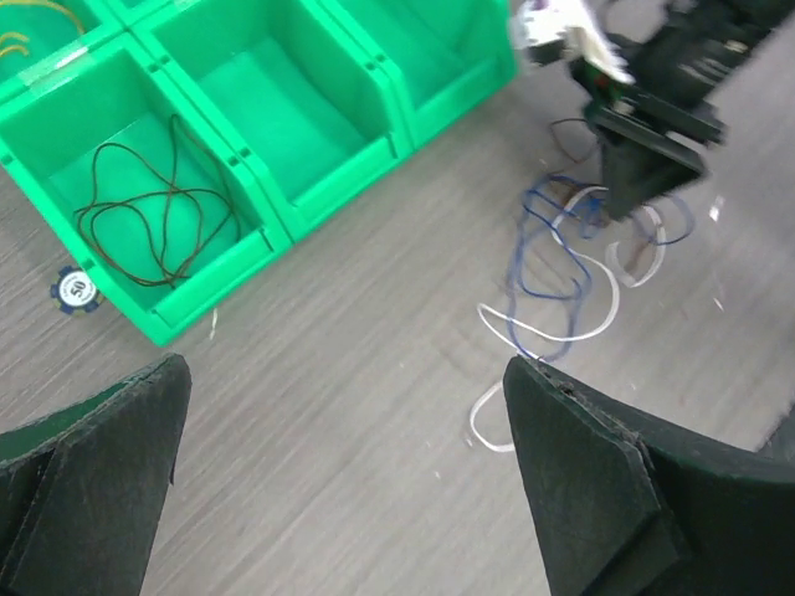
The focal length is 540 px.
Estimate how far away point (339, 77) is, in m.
0.420
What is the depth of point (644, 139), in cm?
35.1
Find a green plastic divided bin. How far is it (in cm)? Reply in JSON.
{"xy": [114, 102], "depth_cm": 40.3}
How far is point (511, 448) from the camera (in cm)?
41.2
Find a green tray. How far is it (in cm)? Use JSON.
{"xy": [440, 40], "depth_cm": 48.5}
